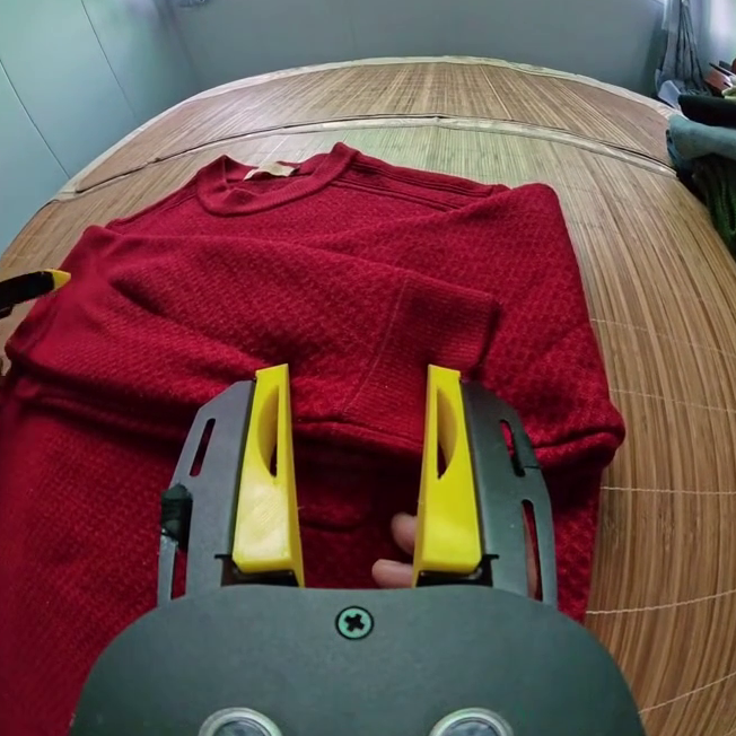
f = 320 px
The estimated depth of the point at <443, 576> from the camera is 0.059 m.
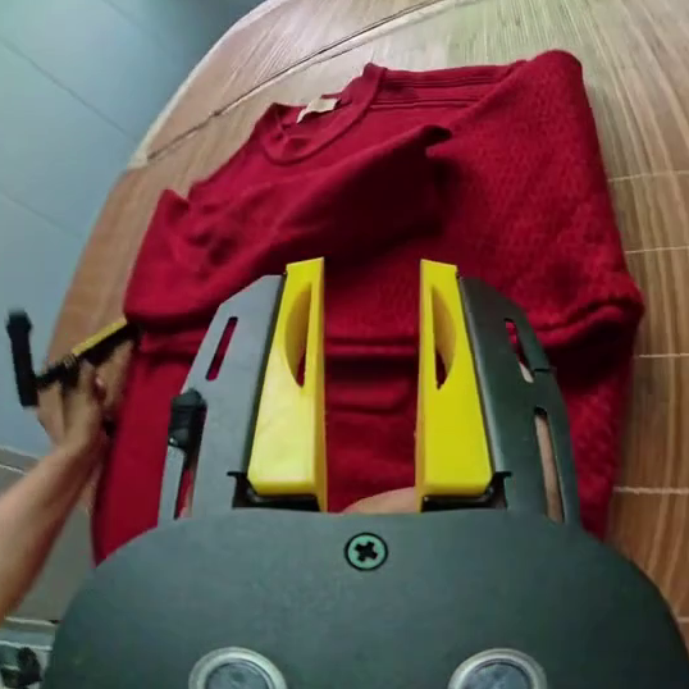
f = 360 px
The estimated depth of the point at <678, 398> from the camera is 0.149 m.
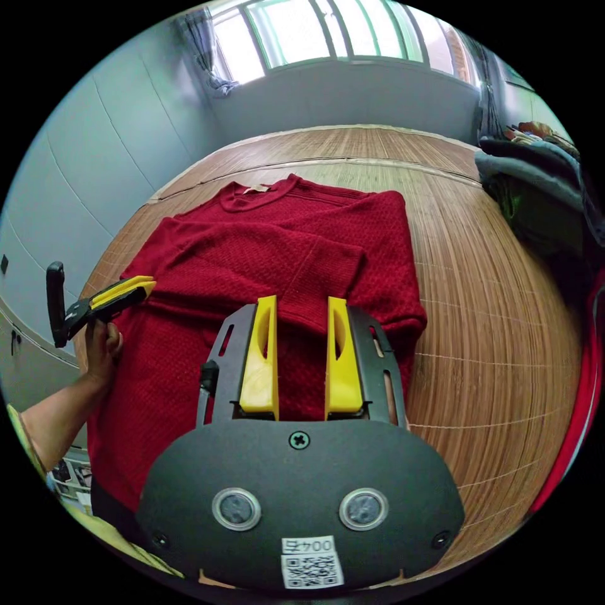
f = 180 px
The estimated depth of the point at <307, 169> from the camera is 0.409 m.
